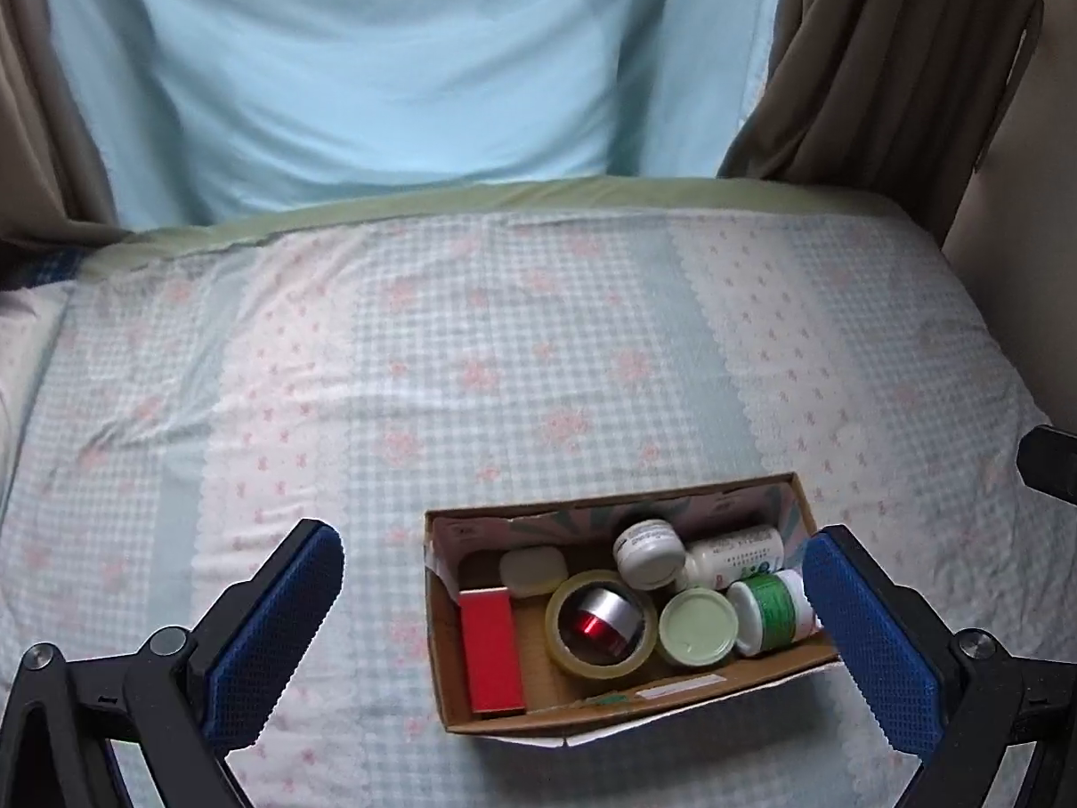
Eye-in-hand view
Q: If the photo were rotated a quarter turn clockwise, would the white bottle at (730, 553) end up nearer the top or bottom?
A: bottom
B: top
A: A
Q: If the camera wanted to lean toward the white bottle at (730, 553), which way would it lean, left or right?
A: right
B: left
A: A
